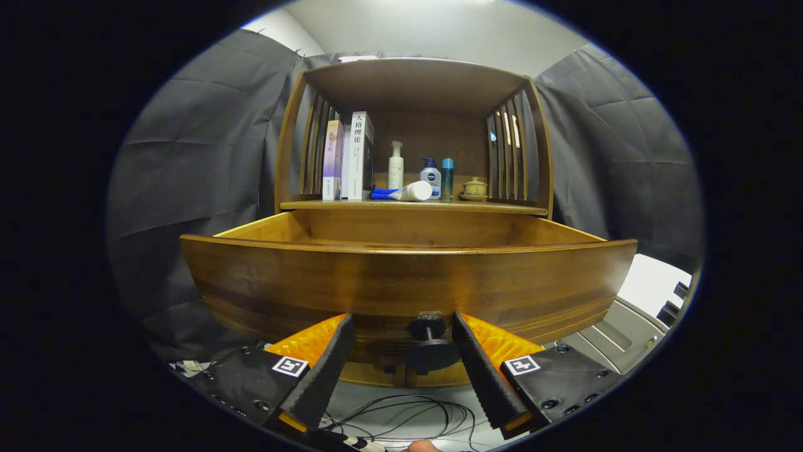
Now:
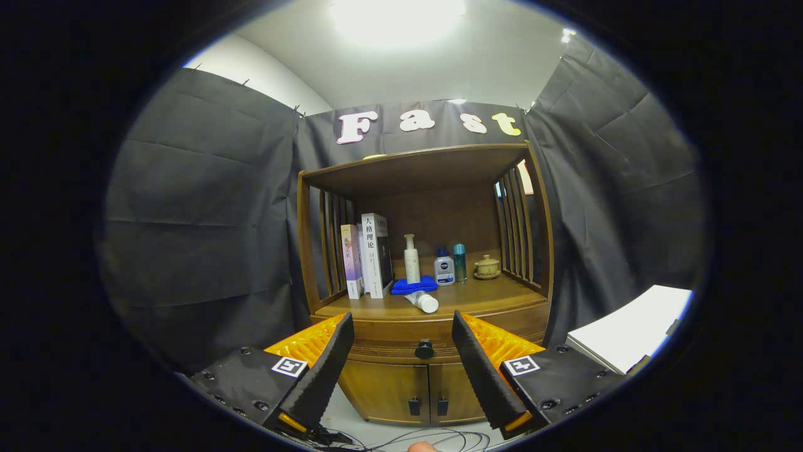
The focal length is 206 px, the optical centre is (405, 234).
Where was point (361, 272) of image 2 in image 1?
[341, 170]
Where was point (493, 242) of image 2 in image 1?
[481, 171]
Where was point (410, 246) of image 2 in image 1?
[397, 154]
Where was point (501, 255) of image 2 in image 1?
[488, 184]
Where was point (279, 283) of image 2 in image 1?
[245, 204]
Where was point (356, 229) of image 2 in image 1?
[343, 128]
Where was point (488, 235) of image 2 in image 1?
[476, 164]
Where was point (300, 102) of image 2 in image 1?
[302, 47]
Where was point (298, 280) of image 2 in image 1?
[265, 204]
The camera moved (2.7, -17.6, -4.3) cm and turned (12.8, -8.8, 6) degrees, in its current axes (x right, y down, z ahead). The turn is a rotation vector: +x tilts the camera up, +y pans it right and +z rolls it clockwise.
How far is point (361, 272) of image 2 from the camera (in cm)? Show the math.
Match in image 1: (341, 170)
Lens distortion: too large to triangulate
Depth by eye ≈ 59.1 cm
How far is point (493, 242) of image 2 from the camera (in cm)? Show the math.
Match in image 1: (481, 171)
Lens distortion: too large to triangulate
Depth by eye ≈ 70.9 cm
